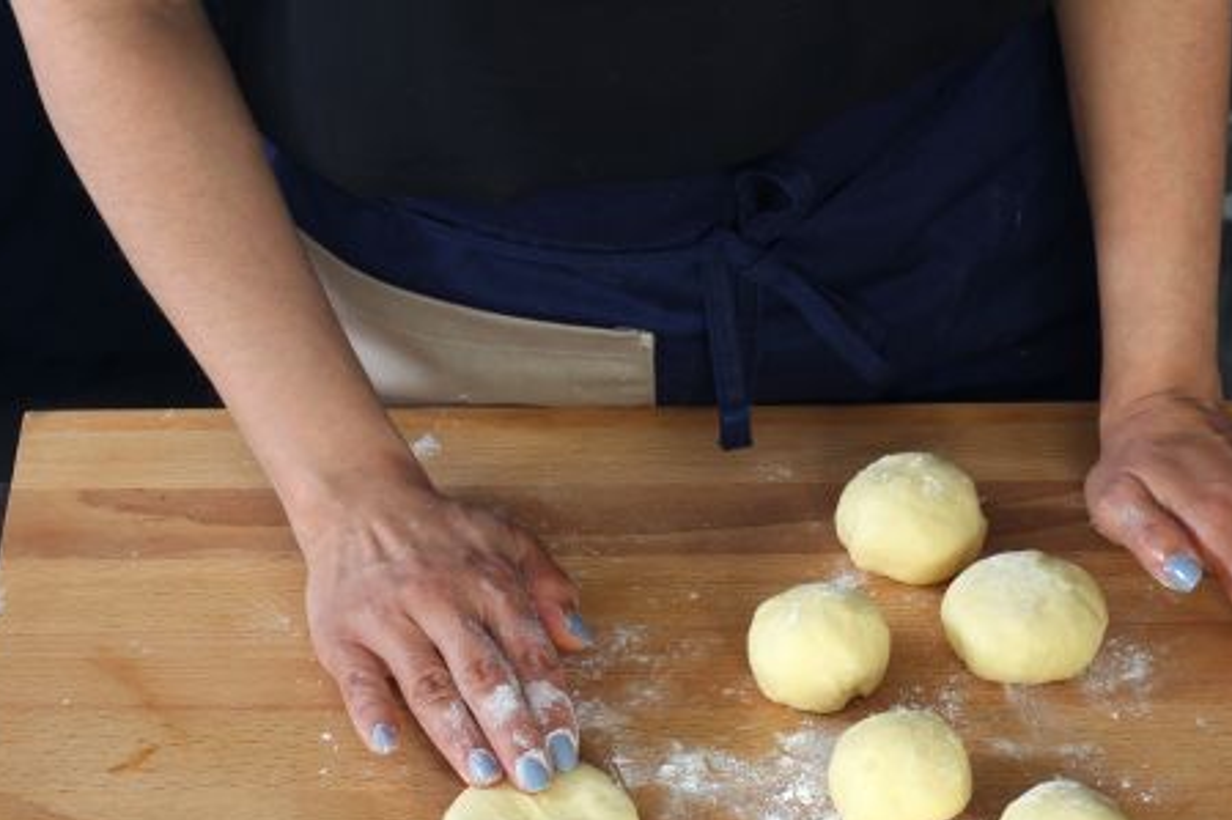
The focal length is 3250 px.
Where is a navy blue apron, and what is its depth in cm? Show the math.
Location: (794, 248)
Endpoints: (316, 239), (1090, 239)
Size in the image = 1090 - 316 = 774 px
Physical size ≈ 41.3 cm
Depth = focal length × physical size / size in the image = 3250 × 41.3 / 774 = 173.4 cm
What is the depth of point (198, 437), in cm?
172.5
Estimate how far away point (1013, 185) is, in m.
1.769
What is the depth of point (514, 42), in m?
1.551
